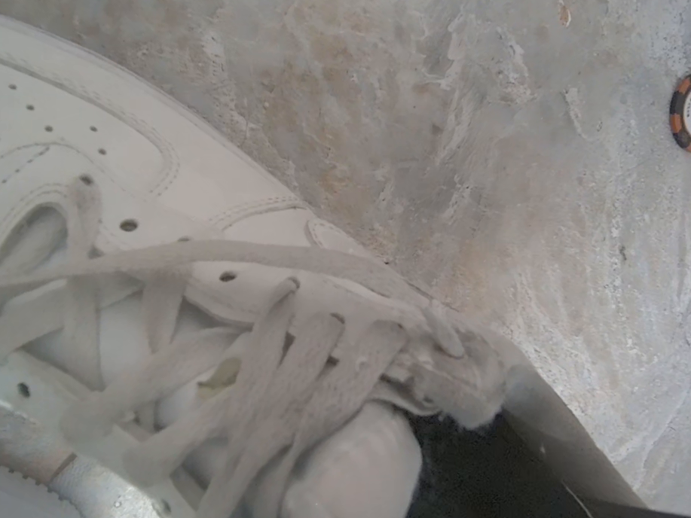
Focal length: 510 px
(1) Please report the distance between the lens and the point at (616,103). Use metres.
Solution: It's about 0.26 metres away.
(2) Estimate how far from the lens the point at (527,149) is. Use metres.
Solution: I'd say 0.24 metres.
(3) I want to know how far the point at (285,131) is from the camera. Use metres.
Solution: That's 0.19 metres.
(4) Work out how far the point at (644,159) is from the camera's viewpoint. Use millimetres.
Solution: Close to 270 millimetres.
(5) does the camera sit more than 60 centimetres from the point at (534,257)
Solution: no
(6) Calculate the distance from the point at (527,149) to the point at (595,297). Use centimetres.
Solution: It's about 8 centimetres.
